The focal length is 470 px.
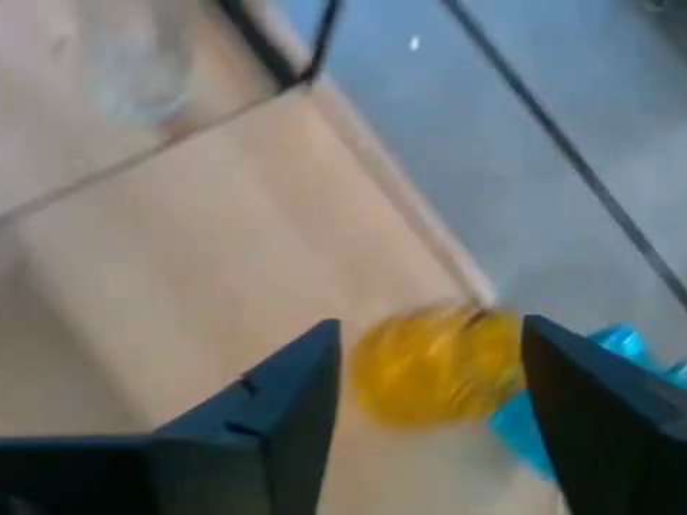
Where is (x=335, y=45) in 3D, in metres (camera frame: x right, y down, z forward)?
(-0.022, -0.682, 1.496)

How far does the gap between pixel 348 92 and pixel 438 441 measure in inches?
52.55

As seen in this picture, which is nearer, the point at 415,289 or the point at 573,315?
the point at 415,289

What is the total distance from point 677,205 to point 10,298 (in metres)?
2.124

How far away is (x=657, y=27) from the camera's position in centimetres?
208.9

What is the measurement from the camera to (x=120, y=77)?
33.7 centimetres

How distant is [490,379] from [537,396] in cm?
11.8

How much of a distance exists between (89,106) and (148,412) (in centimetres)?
21.0

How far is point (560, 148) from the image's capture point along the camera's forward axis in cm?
164.3

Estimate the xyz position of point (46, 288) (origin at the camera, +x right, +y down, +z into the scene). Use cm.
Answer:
(-14.7, 1.5, 24.4)

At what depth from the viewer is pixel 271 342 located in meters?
0.265

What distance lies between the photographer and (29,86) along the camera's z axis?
318mm

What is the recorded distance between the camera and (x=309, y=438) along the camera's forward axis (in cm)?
7.8

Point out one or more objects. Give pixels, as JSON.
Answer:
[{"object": "amber vase", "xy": [432, 368]}]

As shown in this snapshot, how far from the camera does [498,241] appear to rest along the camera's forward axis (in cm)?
142.9

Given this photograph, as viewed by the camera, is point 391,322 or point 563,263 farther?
point 563,263

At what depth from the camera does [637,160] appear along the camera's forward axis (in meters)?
1.744

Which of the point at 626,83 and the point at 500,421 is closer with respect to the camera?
the point at 500,421
